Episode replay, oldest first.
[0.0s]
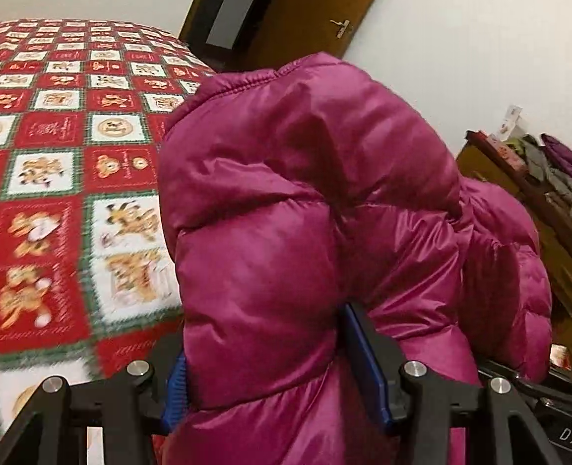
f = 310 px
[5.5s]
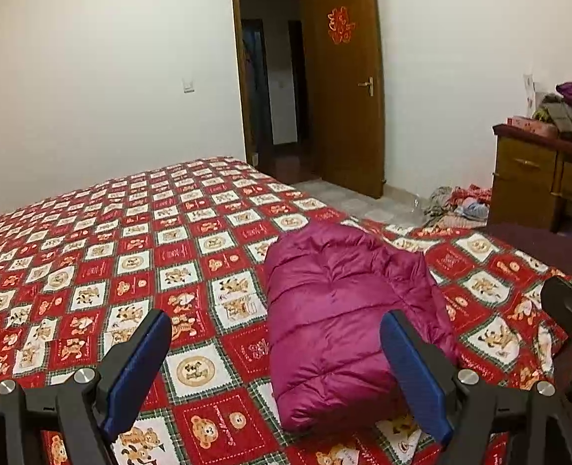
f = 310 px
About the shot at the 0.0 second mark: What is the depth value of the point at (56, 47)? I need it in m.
~0.493 m
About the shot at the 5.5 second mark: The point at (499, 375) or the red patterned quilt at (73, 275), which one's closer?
the point at (499, 375)
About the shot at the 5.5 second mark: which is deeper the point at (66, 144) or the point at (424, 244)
the point at (66, 144)
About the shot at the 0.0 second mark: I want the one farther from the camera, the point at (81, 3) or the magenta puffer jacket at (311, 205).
the point at (81, 3)
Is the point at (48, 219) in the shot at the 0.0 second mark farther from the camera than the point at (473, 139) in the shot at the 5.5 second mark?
no
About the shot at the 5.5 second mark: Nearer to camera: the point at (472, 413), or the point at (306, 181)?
the point at (472, 413)
